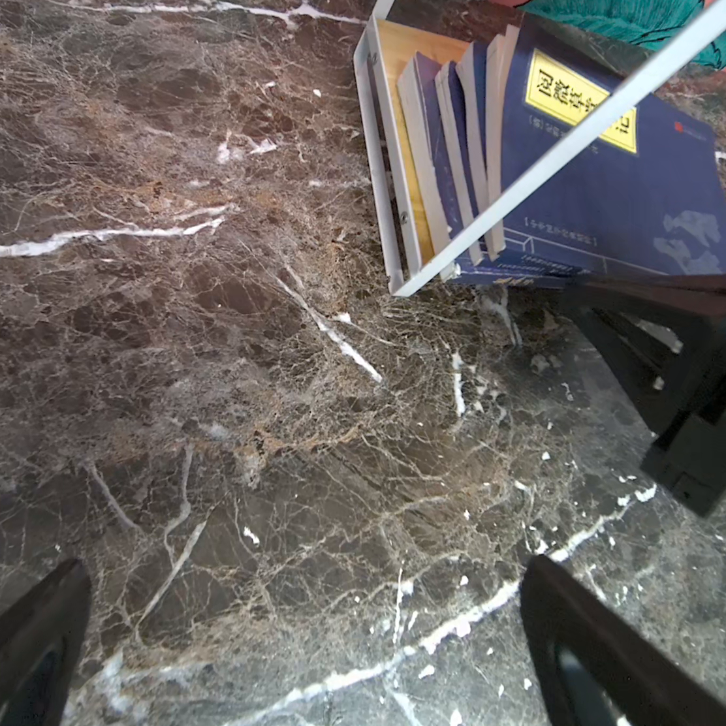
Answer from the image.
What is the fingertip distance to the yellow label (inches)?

12.0 inches

